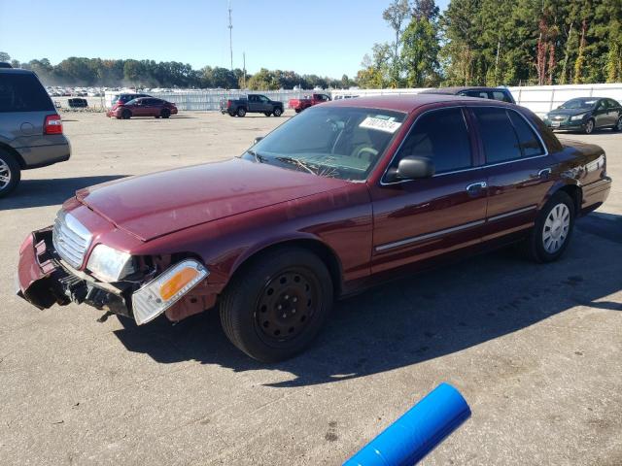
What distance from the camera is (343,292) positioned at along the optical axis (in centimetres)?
342

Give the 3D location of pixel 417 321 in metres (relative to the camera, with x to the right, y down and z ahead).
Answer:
(0.80, 0.67, 3.75)

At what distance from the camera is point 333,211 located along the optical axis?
3207 millimetres

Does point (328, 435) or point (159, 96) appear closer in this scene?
point (328, 435)

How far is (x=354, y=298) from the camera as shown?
4.19m

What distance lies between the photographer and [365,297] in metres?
4.21

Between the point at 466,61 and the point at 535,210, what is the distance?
58.2 metres

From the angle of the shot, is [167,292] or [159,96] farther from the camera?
[159,96]

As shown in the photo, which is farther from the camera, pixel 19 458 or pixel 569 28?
pixel 569 28

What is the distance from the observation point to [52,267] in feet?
10.3

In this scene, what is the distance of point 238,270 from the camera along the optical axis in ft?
9.53

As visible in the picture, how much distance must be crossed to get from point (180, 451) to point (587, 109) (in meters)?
20.7

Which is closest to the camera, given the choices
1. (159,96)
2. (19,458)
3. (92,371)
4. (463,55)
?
(19,458)

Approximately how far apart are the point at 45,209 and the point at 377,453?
23.8 ft

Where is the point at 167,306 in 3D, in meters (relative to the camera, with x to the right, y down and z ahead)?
(-0.77, 0.39, 2.66)

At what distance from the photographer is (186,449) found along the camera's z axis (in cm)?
241

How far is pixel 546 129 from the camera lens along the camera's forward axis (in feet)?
16.3

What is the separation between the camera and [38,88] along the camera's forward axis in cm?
787

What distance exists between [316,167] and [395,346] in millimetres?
1395

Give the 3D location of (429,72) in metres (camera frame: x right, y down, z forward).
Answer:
(13.87, -18.89, 58.53)

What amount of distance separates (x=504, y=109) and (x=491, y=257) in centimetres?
154

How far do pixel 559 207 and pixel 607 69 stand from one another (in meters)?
39.6

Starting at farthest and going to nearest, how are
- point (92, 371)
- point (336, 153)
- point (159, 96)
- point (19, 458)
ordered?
1. point (159, 96)
2. point (336, 153)
3. point (92, 371)
4. point (19, 458)
